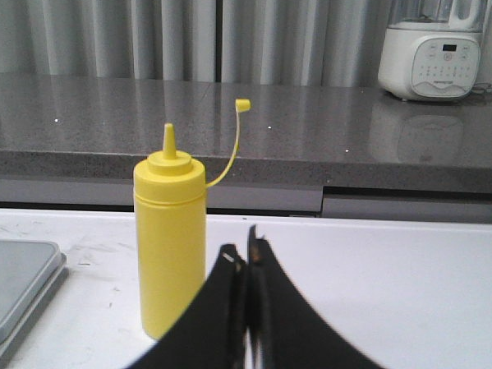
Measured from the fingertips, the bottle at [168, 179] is 220 millimetres away.
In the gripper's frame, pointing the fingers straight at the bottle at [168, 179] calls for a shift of 61 millimetres left and 57 millimetres down.
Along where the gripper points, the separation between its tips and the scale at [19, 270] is 250 millimetres.
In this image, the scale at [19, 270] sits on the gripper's left.
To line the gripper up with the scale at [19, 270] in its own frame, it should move 227 millimetres left and 178 millimetres down.
